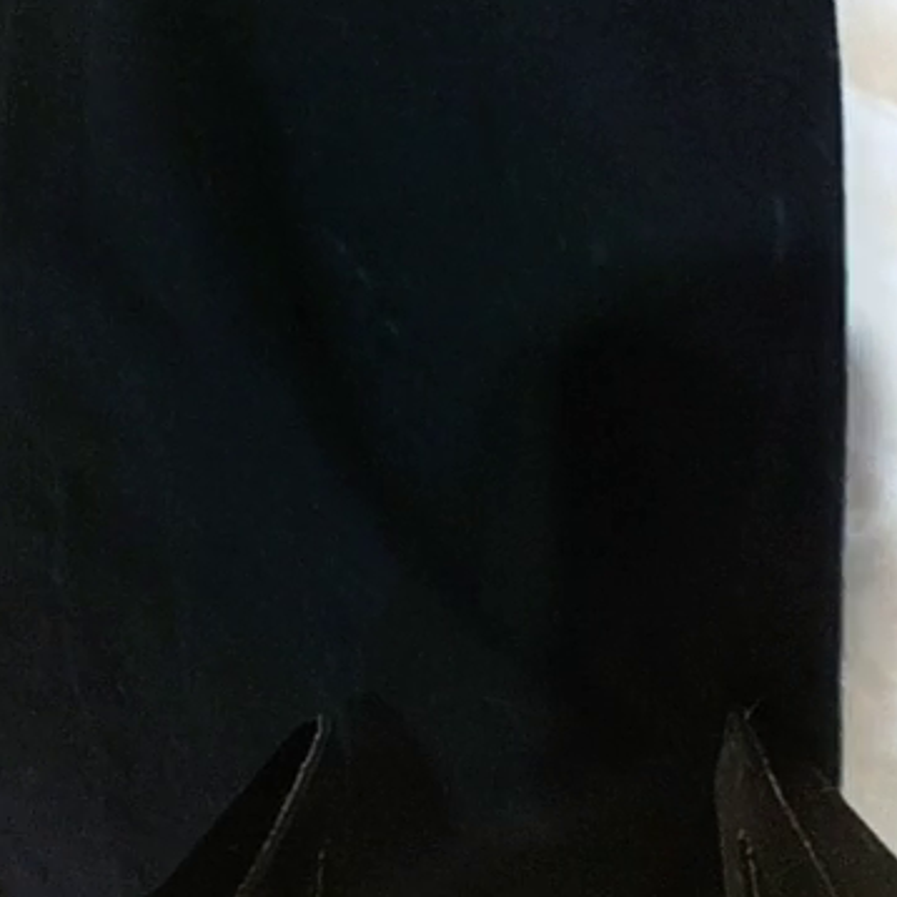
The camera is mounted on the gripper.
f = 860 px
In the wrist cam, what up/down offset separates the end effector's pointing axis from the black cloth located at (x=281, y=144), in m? up: 0.063
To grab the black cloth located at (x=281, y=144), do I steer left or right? left
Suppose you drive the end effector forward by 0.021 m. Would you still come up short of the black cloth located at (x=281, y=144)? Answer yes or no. Yes.
